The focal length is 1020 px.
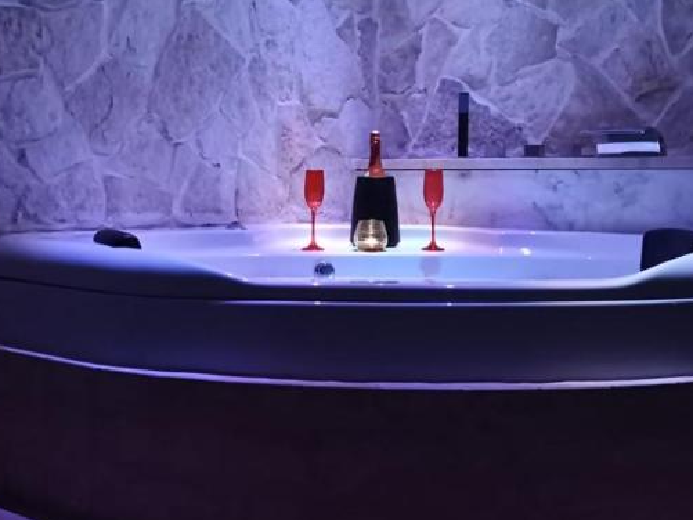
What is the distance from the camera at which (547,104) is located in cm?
318

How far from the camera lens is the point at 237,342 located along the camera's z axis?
67.9 inches

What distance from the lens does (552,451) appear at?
1.68 meters

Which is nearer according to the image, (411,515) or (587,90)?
(411,515)

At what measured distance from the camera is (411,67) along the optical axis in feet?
11.4

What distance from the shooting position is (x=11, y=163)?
2363mm

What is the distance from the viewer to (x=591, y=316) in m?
1.73

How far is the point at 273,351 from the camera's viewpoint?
1710 mm

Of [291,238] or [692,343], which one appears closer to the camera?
[692,343]

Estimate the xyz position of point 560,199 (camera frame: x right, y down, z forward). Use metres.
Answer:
(0.59, -0.17, 2.92)

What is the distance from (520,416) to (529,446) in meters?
0.05

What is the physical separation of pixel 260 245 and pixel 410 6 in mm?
1105

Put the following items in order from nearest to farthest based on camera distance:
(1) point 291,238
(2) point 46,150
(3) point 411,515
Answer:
(3) point 411,515
(2) point 46,150
(1) point 291,238

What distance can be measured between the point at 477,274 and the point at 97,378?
1.30 meters

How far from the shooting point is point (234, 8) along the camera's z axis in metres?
3.02

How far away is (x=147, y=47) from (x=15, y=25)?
44 centimetres

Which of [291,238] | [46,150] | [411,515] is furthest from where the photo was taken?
[291,238]

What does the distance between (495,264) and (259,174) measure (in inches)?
31.2

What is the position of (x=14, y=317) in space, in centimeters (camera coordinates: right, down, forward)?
(-69, 12, 209)

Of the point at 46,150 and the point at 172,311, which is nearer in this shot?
the point at 172,311

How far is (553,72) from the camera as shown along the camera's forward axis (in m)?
3.16

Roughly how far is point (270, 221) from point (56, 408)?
4.46ft

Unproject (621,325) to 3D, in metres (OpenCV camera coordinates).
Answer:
(0.45, 0.11, 1.74)
